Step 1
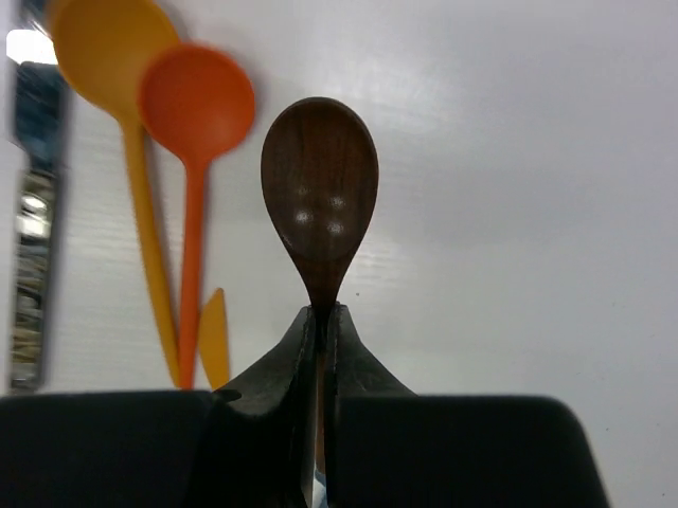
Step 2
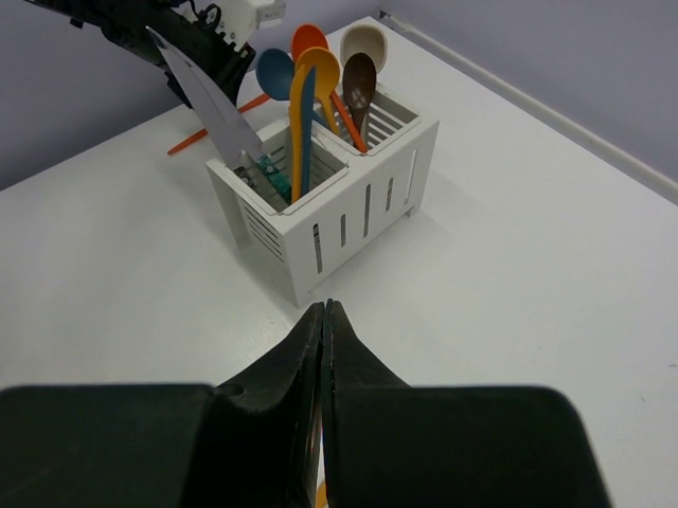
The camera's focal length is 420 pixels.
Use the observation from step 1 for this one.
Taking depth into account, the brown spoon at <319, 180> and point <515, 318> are 6.9 inches apart.
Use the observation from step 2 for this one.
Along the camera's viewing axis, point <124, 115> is 23.1 inches out.
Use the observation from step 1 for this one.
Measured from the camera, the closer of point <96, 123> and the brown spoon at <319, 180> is the brown spoon at <319, 180>.
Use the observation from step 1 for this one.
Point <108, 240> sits 7.4 inches from the camera.
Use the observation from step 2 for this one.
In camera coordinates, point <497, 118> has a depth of 22.7 inches.
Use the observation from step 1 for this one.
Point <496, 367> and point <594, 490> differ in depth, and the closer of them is point <594, 490>.
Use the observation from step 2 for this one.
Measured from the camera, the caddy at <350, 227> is 15.3 inches away.
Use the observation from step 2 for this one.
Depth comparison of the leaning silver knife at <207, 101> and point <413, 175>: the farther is point <413, 175>.
